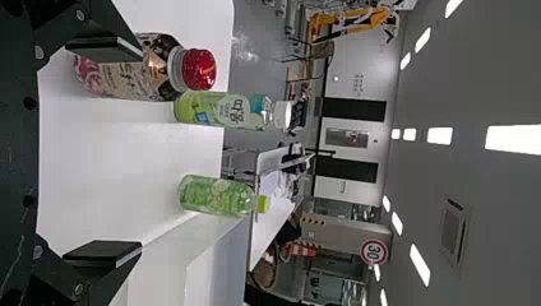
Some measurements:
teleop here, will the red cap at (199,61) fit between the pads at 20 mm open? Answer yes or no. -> no
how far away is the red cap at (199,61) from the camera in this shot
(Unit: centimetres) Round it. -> 25 cm, roughly.
